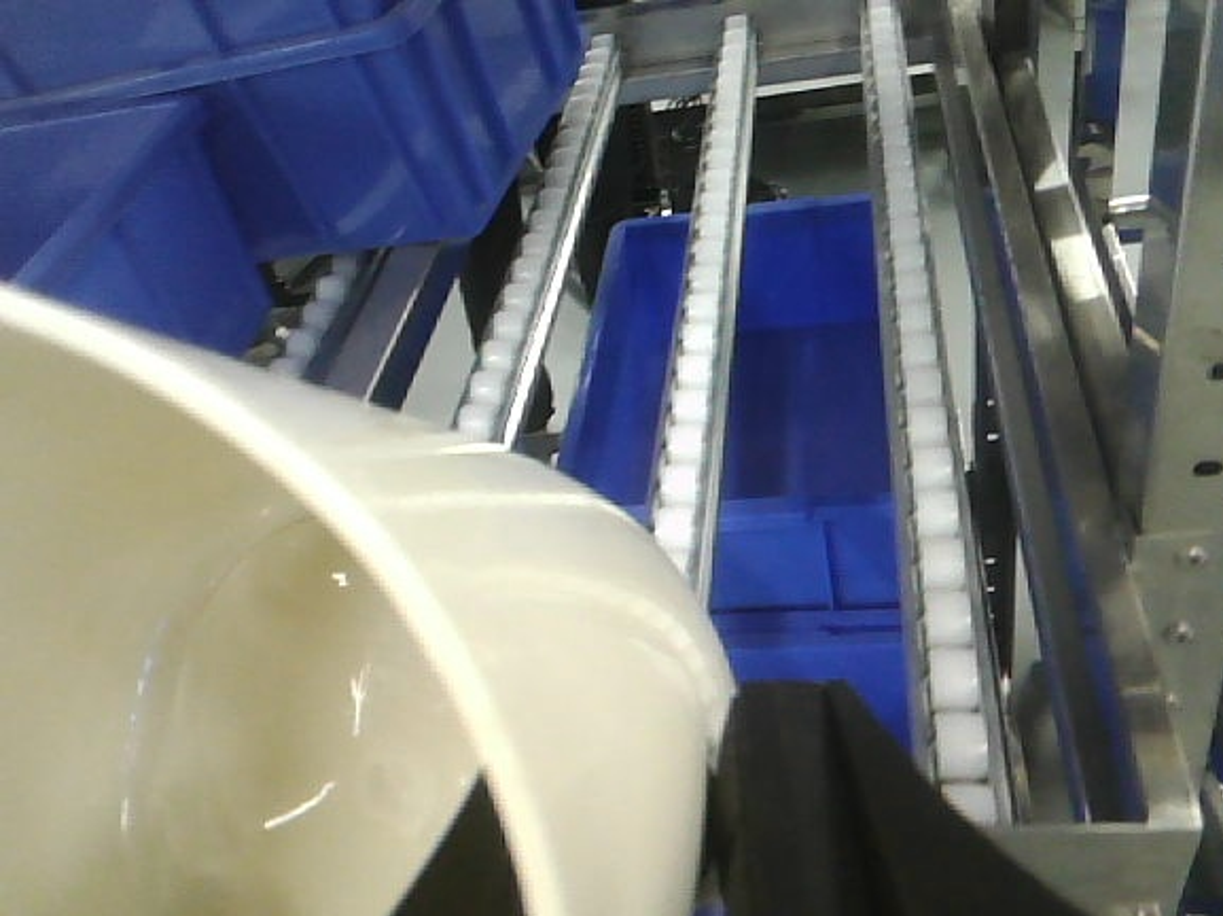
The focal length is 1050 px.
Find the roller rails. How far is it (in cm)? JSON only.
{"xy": [700, 319], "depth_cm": 75.3}
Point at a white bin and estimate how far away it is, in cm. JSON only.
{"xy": [321, 702], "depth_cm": 17.0}
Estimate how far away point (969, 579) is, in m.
0.539
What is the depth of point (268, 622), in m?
0.170
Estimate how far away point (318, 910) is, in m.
0.162
